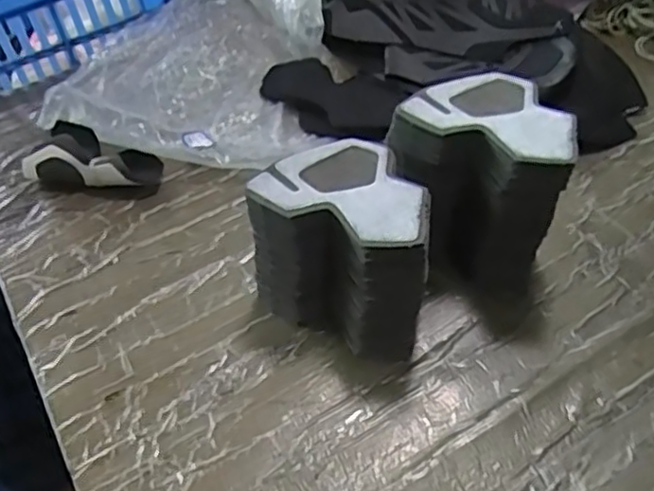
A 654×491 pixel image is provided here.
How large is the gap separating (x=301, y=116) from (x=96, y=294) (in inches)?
10.28

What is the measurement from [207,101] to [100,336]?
0.285 metres

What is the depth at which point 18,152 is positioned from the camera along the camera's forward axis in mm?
632

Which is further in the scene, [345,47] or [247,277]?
[345,47]

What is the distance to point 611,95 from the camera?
2.051 feet

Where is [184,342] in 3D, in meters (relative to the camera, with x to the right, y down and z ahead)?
(-0.108, 0.074, 0.493)

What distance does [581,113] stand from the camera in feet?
1.965

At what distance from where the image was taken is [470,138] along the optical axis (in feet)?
1.450

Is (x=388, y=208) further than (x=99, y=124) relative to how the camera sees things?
No

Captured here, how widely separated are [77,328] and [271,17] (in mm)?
437

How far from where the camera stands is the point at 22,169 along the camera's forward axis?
60.0 cm

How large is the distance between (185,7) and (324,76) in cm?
22.6

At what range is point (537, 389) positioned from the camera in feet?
1.480

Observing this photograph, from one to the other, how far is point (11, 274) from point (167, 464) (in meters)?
0.226

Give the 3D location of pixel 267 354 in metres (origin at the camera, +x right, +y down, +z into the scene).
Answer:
(-0.044, 0.081, 0.481)

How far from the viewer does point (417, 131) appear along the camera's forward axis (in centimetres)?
45.6

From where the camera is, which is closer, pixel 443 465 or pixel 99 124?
pixel 443 465

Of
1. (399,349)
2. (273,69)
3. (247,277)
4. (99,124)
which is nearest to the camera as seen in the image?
(399,349)

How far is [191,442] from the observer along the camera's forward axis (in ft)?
1.446

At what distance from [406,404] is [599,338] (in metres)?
0.155

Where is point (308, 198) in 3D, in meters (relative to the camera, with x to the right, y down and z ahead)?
(-0.012, -0.031, 0.426)

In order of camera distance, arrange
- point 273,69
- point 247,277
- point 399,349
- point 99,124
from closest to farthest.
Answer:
1. point 399,349
2. point 247,277
3. point 99,124
4. point 273,69

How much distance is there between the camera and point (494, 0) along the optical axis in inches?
26.84
